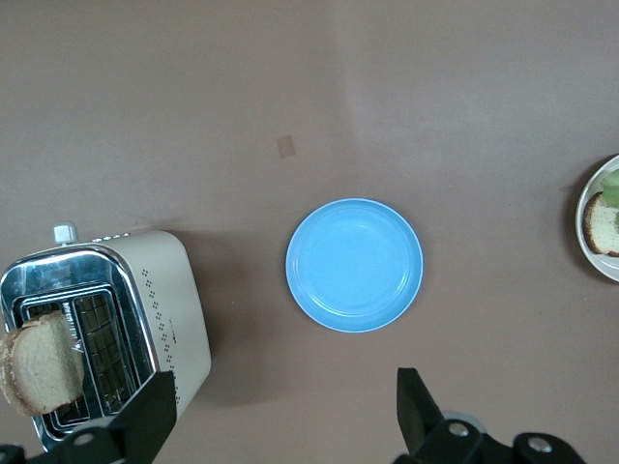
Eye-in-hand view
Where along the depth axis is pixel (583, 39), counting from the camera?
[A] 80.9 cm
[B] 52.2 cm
B
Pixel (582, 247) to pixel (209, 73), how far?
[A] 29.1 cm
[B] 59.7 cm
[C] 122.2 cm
B
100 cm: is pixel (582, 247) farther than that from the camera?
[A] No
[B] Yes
A
